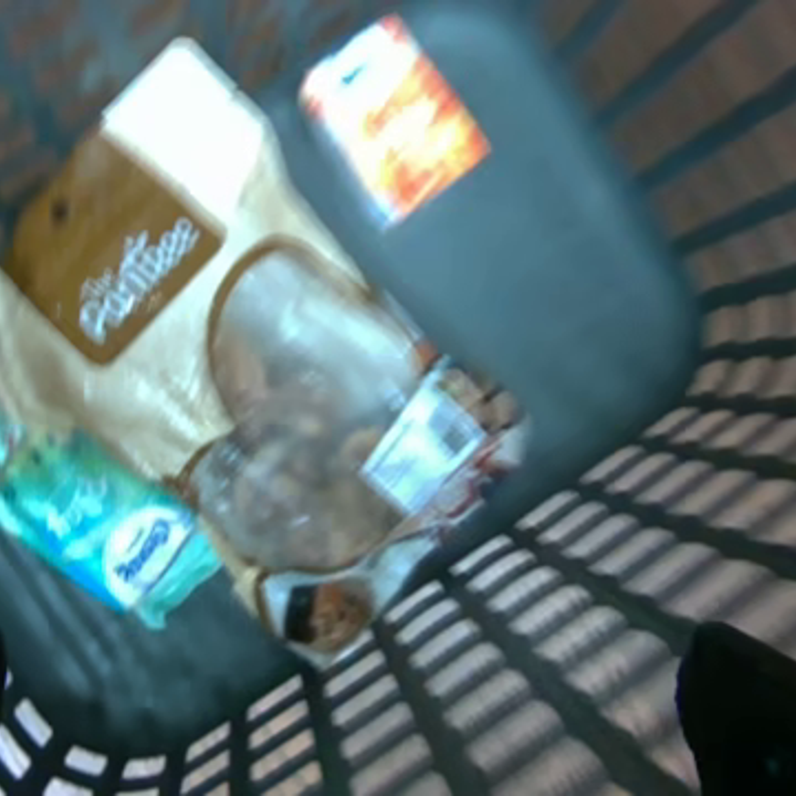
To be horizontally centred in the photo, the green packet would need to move right.
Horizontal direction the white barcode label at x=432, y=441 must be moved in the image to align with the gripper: left.
